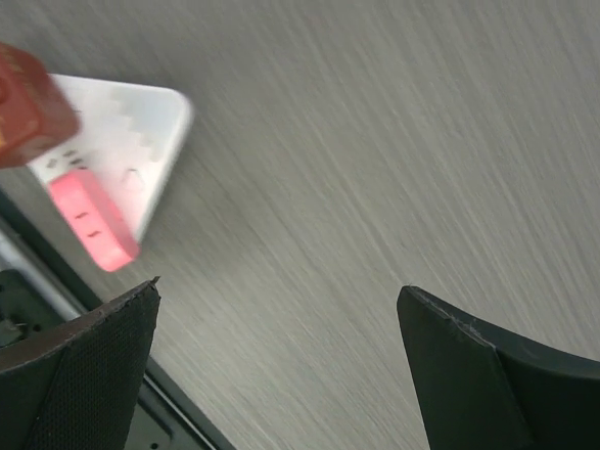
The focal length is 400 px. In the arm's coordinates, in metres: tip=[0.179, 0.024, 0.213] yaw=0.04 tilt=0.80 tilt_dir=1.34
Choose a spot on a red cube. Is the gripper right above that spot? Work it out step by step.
Red cube: pixel (17, 115)
Spot straight below the gripper: (220, 243)
Error right in the picture ≈ -0.115 m
Error up in the picture ≈ 0.080 m
Picture right, in the arm's axes = (cos(yaw), sin(yaw)) = (cos(0.04), sin(0.04)) = (0.999, 0.040)
Picture up, in the arm's axes = (-sin(yaw), cos(yaw)) = (-0.040, 0.999)
Move = error right * picture right + error up * picture up = -0.115 * (0.999, 0.040) + 0.080 * (-0.040, 0.999) = (-0.118, 0.075) m
Goal = tip + move = (0.179, 0.024) + (-0.118, 0.075) = (0.061, 0.099) m
Distance to move = sqrt((-0.118)^2 + 0.075^2) = 0.140 m
Lined up (within 0.02 m)? 0.140 >= 0.02, so no
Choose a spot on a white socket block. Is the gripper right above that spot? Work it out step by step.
White socket block: pixel (129, 142)
Spot straight below the gripper: (220, 243)
Error right in the picture ≈ -0.066 m
Error up in the picture ≈ 0.076 m
Picture right, in the arm's axes = (cos(yaw), sin(yaw)) = (cos(0.04), sin(0.04)) = (0.999, 0.040)
Picture up, in the arm's axes = (-sin(yaw), cos(yaw)) = (-0.040, 0.999)
Move = error right * picture right + error up * picture up = -0.066 * (0.999, 0.040) + 0.076 * (-0.040, 0.999) = (-0.069, 0.073) m
Goal = tip + move = (0.179, 0.024) + (-0.069, 0.073) = (0.110, 0.097) m
Distance to move = sqrt((-0.069)^2 + 0.073^2) = 0.100 m
Lined up (within 0.02 m)? 0.100 >= 0.02, so no
